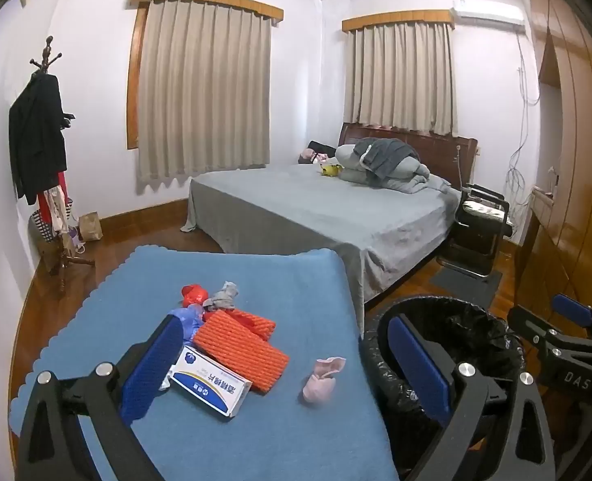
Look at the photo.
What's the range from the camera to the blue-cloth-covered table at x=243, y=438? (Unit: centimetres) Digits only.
22.9
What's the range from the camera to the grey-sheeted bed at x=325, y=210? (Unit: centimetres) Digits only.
121.6
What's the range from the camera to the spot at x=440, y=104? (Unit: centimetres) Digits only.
205.0
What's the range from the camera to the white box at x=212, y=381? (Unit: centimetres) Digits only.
25.8
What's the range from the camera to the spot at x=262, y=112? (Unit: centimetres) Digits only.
270.9
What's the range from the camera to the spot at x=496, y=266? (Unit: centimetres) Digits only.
168.2
